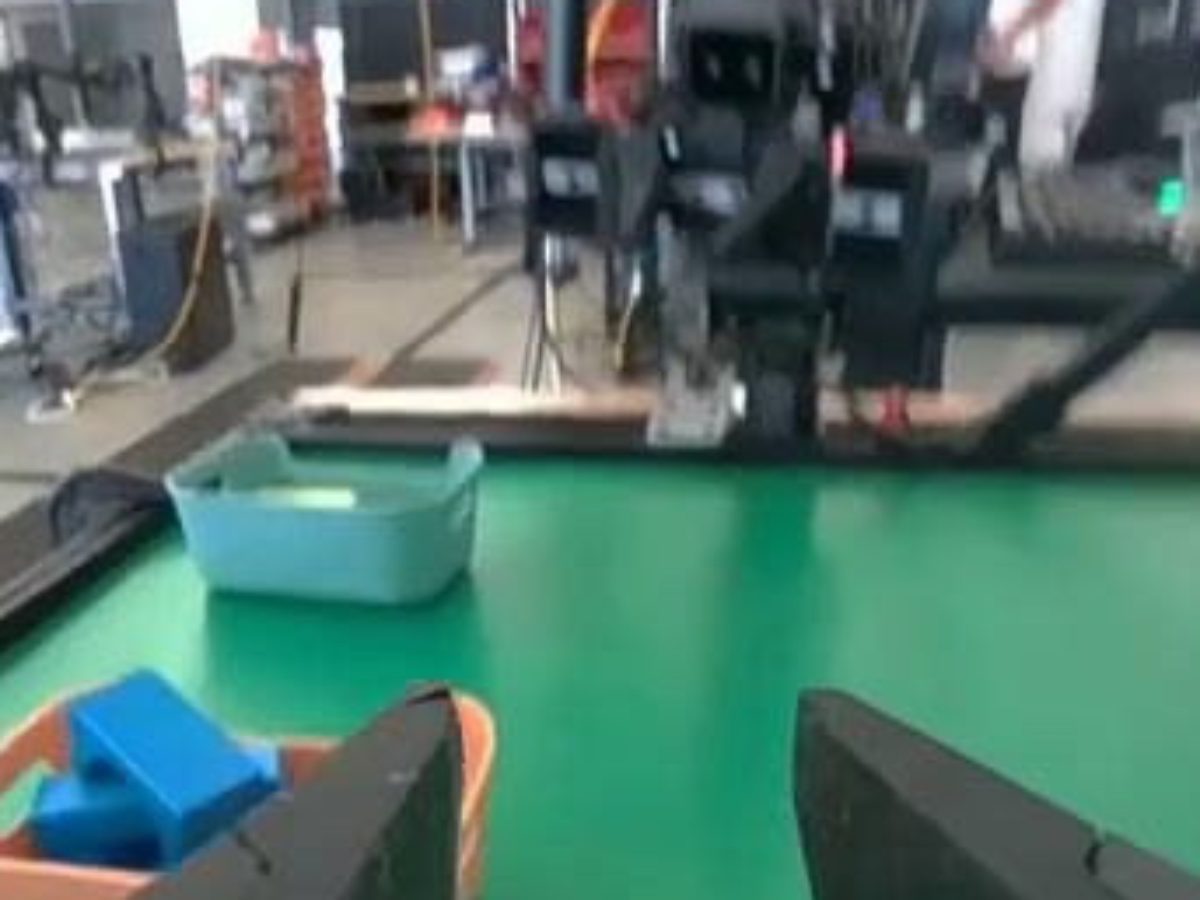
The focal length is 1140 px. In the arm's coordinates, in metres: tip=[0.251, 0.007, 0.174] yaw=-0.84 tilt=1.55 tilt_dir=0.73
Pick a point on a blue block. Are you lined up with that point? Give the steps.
Blue block: pixel (155, 751)
Where the gripper would land if lowered straight down: below the picture
Offset right in the picture ≈ -0.128 m
Offset up in the picture ≈ 0.197 m
Picture right, in the arm's axes = (cos(yaw), sin(yaw)) = (cos(-0.84), sin(-0.84)) = (0.667, -0.745)
Picture up, in the arm's axes = (-sin(yaw), cos(yaw)) = (0.745, 0.667)
Move = offset right · picture right + offset up · picture up = -0.128 · (0.667, -0.745) + 0.197 · (0.745, 0.667) = (0.061, 0.227) m
Target = tip + move = (0.251, 0.007) + (0.061, 0.227) = (0.312, 0.234) m
Distance to move = √(0.061² + 0.227²) = 0.235 m
Lined up (within 0.02 m)? 0.235 ≥ 0.02, so no
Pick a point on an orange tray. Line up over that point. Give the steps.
Orange tray: pixel (33, 894)
Where the gripper would land if lowered straight down: below the picture
Offset right in the picture ≈ -0.155 m
Offset up in the picture ≈ 0.162 m
Picture right, in the arm's axes = (cos(yaw), sin(yaw)) = (cos(-0.84), sin(-0.84)) = (0.667, -0.745)
Picture up, in the arm's axes = (-sin(yaw), cos(yaw)) = (0.745, 0.667)
Move = offset right · picture right + offset up · picture up = -0.155 · (0.667, -0.745) + 0.162 · (0.745, 0.667) = (0.017, 0.224) m
Target = tip + move = (0.251, 0.007) + (0.017, 0.224) = (0.268, 0.231) m
Distance to move = √(0.017² + 0.224²) = 0.225 m
Lined up before the move (within 0.02 m)? 0.225 ≥ 0.02, so no
